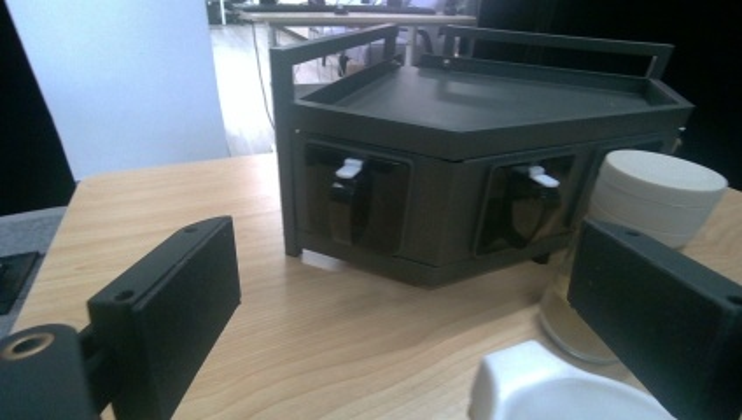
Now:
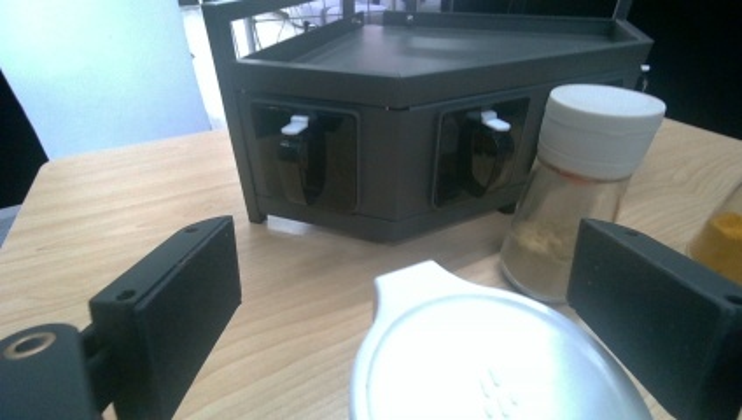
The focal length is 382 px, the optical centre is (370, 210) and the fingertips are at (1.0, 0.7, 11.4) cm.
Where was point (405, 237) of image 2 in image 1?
[442, 282]
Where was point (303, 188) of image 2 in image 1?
[351, 229]
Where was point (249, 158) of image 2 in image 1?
[294, 194]
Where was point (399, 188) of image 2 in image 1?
[445, 235]
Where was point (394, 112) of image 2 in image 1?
[448, 164]
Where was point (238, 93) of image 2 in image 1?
[293, 132]
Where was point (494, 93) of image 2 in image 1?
[541, 149]
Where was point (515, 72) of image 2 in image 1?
[563, 131]
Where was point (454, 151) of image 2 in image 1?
[499, 203]
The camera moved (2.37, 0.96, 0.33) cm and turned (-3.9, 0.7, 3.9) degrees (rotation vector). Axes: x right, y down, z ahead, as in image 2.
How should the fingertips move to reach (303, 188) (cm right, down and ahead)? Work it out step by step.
In image 1: (351, 229)
Lens distortion: small
With the camera's turn undone = (351, 229) rotated by (3.9, -0.7, -3.9) degrees = (347, 204)
Shift in x = 347 - 303 = 44 px
Pixels from centre = 347 - 370 = -23 px
Depth = (focal length * move right - pixels from centre * move ahead) / shift = (382 * 2.37 - (-23) * 0.33) / 44 = (905.34 - (-7.59)) / 44 = 912.93 / 44 = 20.7 cm
Right of the camera = (x - centre x) * depth / focal length = (303 - 370) * 20.7 / 382 = -3.6 cm
Down from the camera = (y - centre y) * depth / focal length = (188 - 210) * 20.7 / 382 = -1.2 cm
Offset = (right, down, depth) - fingertips = (-3.6, -1.2, 20.7) - (1.0, 0.7, 11.4) = (-4.6, -1.9, 9.3) cm
Is that point where the fingertips would close? no
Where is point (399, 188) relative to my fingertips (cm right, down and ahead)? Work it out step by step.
In image 1: (445, 235)
Lens distortion: small
With the camera's turn undone = (445, 235) rotated by (3.9, -0.7, -3.9) degrees = (441, 204)
Shift in x = 441 - 399 = 42 px
Pixels from centre = 441 - 370 = 71 px
Depth = (focal length * move right - pixels from centre * move ahead) / shift = (382 * 2.37 - 71 * 0.33) / 42 = (905.34 - 23.43) / 42 = 881.91 / 42 = 21.0 cm
Right of the camera = (x - centre x) * depth / focal length = (399 - 370) * 21.0 / 382 = 1.6 cm
Down from the camera = (y - centre y) * depth / focal length = (188 - 210) * 21.0 / 382 = -1.2 cm
Offset = (right, down, depth) - fingertips = (1.6, -1.2, 21.0) - (1.0, 0.7, 11.4) = (0.6, -1.9, 9.6) cm
Is that point where the fingertips would close? no
